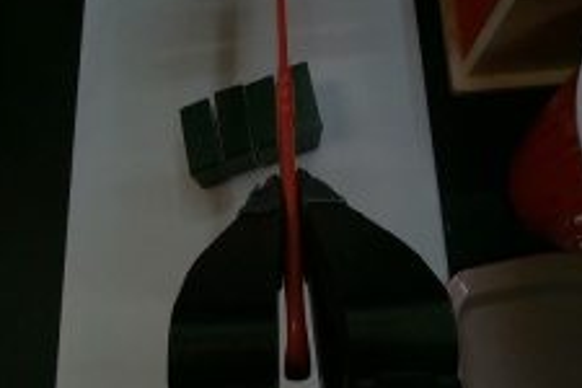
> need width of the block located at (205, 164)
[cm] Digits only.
2.0
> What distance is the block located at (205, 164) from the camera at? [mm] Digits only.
259
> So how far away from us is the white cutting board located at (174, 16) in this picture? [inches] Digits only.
12.7
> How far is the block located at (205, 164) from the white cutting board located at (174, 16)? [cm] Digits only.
11.3
